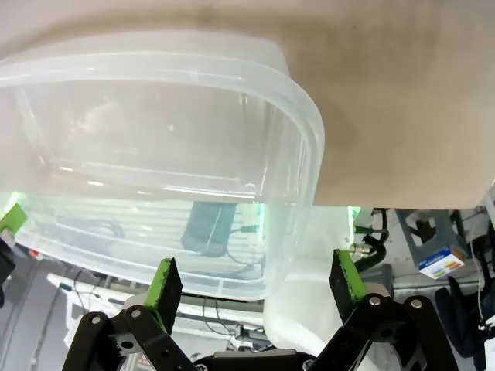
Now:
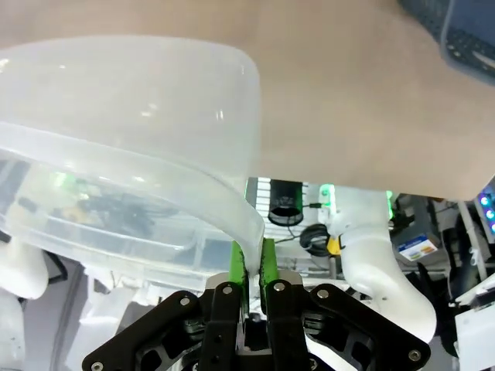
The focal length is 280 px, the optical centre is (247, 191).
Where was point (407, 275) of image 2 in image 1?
[437, 292]
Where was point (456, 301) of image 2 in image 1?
[487, 323]
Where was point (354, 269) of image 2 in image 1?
[272, 326]
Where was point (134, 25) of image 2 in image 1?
out of view
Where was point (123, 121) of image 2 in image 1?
out of view
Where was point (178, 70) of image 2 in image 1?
out of view
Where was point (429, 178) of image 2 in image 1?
[376, 177]
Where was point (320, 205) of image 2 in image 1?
[255, 228]
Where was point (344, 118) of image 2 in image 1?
[149, 93]
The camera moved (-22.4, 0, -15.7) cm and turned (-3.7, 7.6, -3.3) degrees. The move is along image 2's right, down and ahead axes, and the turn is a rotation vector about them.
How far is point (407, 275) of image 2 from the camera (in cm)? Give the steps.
Same point in image 1: (437, 292)
Lens distortion: too large to triangulate
Depth: about 229.4 cm
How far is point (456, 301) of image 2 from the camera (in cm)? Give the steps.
Same point in image 1: (487, 323)
Lens distortion: too large to triangulate
Depth: about 124.2 cm
